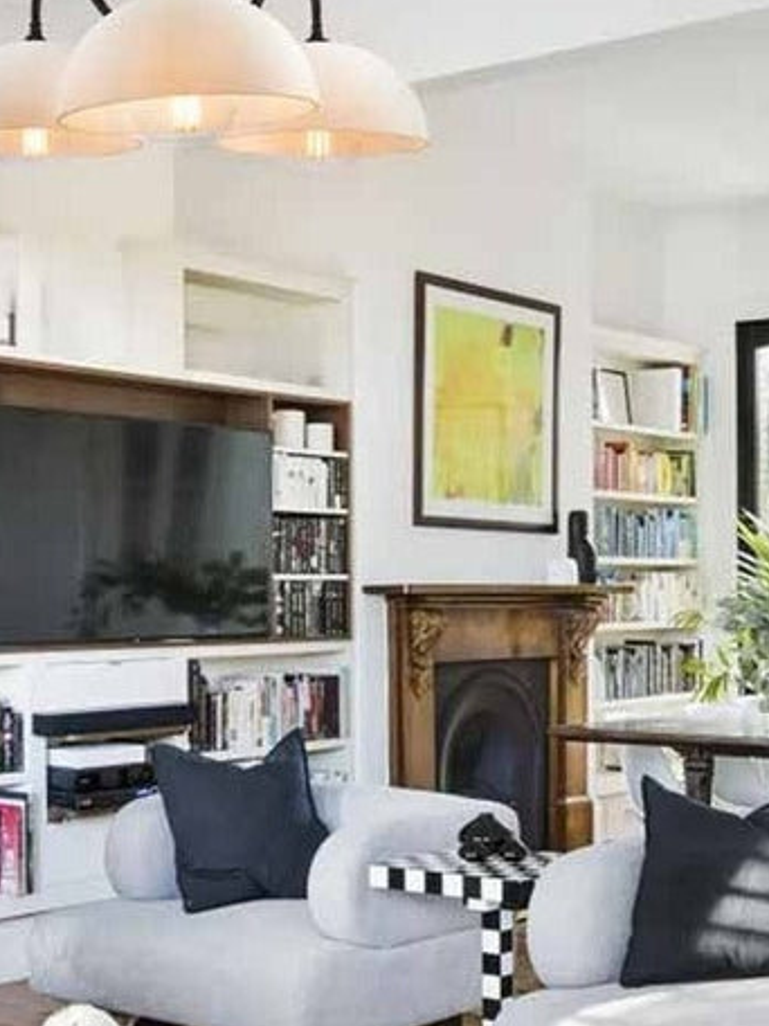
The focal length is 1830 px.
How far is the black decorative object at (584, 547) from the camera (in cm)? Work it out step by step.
Edge pixels: (573, 510), (589, 584)
Physical size ≈ 32.2 cm
Size in the image = √((589 - 573)² + (584 - 510)²) = 76 px
Distance = focal length · physical size / size in the image = 1830 · 32.2 / 76 = 775.3 cm
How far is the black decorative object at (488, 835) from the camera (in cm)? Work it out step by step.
Edge pixels: (458, 850), (527, 850)
Physical size ≈ 14.7 cm
Size in the image = 527 - 458 = 69 px
Distance = focal length · physical size / size in the image = 1830 · 14.7 / 69 = 389.9 cm
